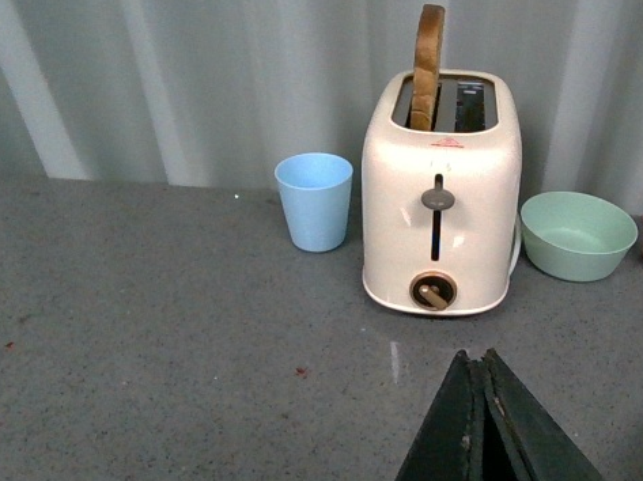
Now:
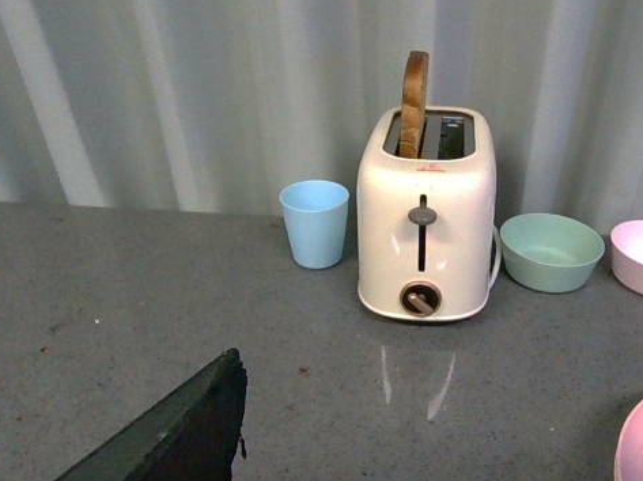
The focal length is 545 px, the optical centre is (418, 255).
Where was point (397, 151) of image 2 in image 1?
[408, 122]
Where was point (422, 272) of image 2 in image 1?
[435, 261]
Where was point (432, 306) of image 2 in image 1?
[447, 299]
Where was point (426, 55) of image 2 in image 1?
[441, 9]
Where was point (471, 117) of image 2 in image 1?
[491, 83]
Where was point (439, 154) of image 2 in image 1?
[456, 125]
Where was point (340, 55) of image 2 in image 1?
[343, 11]
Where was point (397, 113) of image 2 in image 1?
[408, 77]
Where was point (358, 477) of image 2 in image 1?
out of view
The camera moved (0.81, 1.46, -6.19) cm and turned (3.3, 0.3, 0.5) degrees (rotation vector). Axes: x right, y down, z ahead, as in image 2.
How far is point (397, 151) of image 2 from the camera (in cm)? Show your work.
In image 1: (408, 122)
Lens distortion: small
Corrected for the turn = (408, 122) rotated by (-3.3, -0.3, -0.5) degrees = (404, 155)
Parallax in x = 404 − 397 = 7 px, too small to triangulate
Depth by eye ≈ 53.3 cm
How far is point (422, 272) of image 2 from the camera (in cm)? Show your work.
In image 1: (435, 261)
Lens distortion: small
Corrected for the turn = (435, 261) rotated by (-3.3, -0.3, -0.5) degrees = (432, 292)
Parallax in y = 292 − 272 = 20 px
Pixels from centre = 292 − 255 = 37 px
Depth = (focal length × move down − pixels from centre × move ahead) / parallax = (545 × 1.46 − 37 × (-6.19)) / 20 = (795.7 − (-229.03)) / 20 = 1024.73 / 20 = 51.2 cm
